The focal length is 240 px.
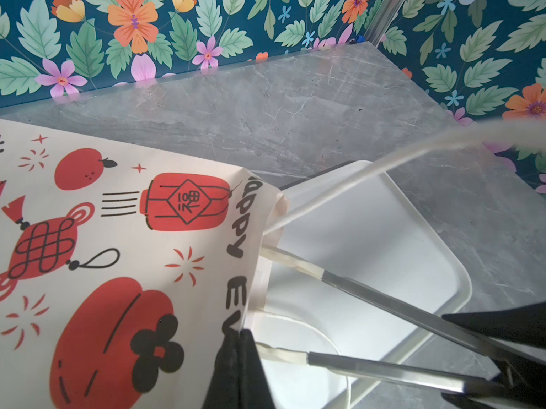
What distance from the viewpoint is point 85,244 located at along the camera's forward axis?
140 mm

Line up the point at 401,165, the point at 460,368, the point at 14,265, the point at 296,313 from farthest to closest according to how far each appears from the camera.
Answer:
1. the point at 401,165
2. the point at 460,368
3. the point at 296,313
4. the point at 14,265

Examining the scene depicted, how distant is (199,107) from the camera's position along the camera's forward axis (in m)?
0.38

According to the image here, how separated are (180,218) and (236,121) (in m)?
0.27

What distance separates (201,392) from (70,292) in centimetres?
9.6

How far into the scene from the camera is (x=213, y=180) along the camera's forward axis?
0.18 metres

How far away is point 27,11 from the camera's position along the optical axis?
10.04 inches

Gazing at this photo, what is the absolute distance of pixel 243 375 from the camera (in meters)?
0.07

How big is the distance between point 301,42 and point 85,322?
0.62 metres

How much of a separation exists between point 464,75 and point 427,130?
0.18 meters

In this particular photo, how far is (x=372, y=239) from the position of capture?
1.142 feet

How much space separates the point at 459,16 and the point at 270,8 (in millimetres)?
403

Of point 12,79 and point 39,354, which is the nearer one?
point 39,354

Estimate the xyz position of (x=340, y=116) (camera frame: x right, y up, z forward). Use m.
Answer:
(0.122, 0.153, 0.470)

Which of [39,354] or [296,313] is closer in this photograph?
[39,354]

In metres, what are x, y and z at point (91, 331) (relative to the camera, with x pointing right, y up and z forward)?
(-0.098, -0.064, 0.115)

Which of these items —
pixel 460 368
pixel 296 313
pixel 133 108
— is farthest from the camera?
pixel 133 108

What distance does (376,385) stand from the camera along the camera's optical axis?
26.5 cm

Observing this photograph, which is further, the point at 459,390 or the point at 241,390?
the point at 459,390

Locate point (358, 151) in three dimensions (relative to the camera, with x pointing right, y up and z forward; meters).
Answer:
(0.142, 0.086, 0.436)

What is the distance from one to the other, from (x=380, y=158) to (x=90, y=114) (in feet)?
1.53

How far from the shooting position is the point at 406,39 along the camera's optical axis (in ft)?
2.11

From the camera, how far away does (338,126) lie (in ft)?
1.49
